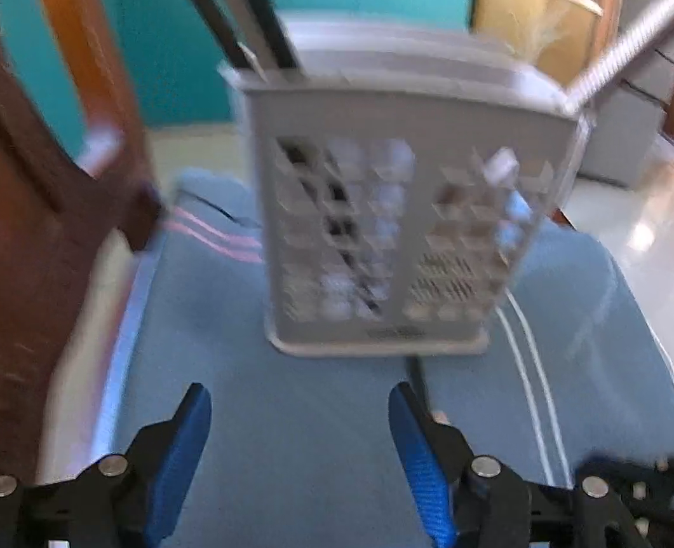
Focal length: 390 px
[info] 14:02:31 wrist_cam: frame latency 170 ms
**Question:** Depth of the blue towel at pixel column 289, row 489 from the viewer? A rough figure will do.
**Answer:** approx. 16 centimeters

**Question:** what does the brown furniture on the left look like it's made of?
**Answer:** it looks like it's made of wood.

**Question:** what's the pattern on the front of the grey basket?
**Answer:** rows of small cut-out holes

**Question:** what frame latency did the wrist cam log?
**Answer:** 170 ms

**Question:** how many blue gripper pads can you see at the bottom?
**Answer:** there are two blue gripper pads.

